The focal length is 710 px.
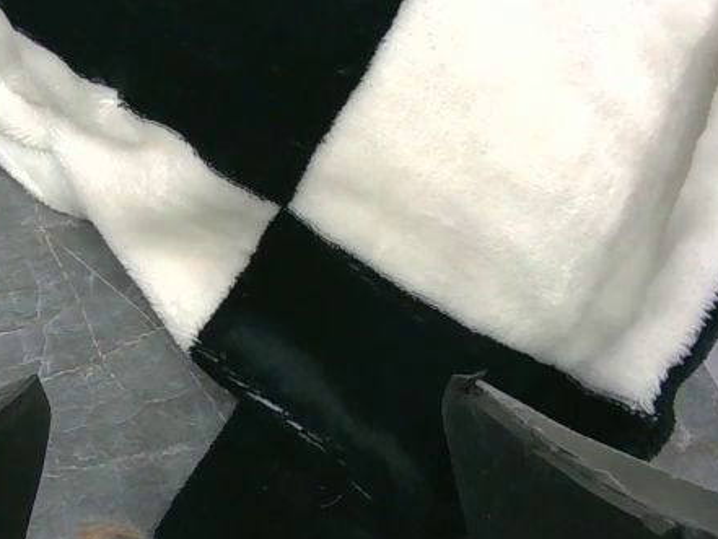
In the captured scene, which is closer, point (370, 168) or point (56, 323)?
point (370, 168)

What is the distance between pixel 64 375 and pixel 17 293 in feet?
0.120

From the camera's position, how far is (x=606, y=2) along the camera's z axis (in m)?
0.182

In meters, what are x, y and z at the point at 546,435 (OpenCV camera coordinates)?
(0.028, 0.025, 0.111)

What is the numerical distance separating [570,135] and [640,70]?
22 millimetres

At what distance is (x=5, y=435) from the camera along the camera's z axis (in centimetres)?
11.4

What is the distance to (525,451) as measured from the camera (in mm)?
111

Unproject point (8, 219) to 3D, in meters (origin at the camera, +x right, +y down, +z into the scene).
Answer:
(-0.131, -0.019, 0.249)

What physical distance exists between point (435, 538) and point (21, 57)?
19.8cm

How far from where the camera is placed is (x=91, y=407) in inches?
8.47

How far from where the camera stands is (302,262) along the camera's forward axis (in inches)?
8.14

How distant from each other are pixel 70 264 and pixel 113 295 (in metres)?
0.020

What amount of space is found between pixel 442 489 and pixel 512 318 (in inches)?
2.14

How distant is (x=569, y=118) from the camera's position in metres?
0.186

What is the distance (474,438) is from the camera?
134 millimetres

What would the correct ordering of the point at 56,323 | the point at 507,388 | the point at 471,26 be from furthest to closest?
the point at 56,323, the point at 507,388, the point at 471,26

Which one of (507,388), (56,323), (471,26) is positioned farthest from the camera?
(56,323)

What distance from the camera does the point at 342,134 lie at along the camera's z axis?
187 millimetres

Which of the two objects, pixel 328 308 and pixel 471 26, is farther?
pixel 328 308

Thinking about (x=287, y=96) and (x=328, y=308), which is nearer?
(x=287, y=96)

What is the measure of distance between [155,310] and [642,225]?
0.150 meters

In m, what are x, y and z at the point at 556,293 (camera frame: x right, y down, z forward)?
(0.051, 0.007, 0.195)

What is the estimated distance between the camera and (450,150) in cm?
18.6
